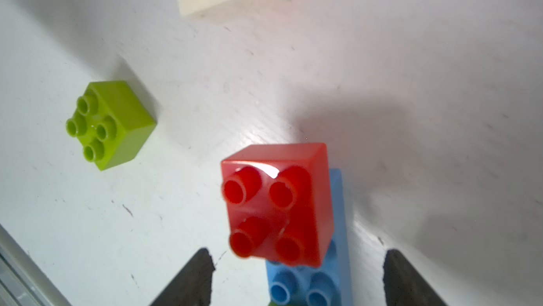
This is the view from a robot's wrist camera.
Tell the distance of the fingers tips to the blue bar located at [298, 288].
Something like 1.6 centimetres.
